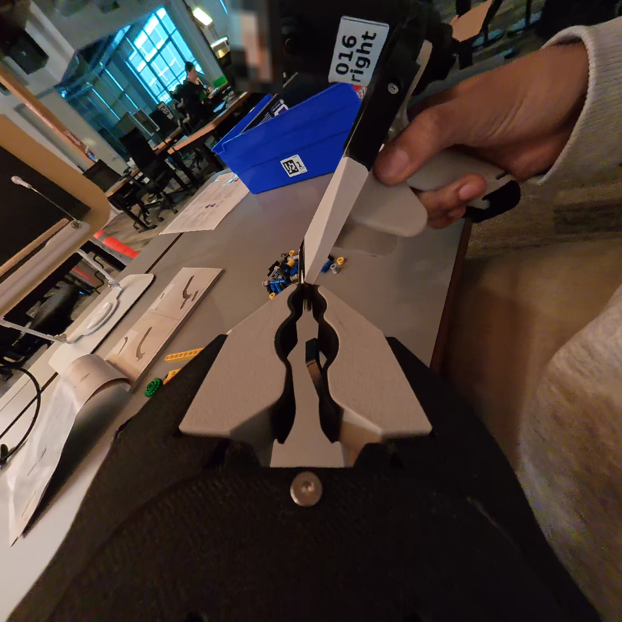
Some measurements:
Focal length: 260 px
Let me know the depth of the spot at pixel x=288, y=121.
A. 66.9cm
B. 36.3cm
B
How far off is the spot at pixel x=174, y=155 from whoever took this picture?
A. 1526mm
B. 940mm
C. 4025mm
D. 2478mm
C
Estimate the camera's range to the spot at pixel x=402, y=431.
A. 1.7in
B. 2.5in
B
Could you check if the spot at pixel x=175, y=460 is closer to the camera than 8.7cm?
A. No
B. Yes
B
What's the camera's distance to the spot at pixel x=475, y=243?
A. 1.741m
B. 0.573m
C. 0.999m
C
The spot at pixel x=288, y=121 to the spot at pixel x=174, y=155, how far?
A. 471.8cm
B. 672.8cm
A
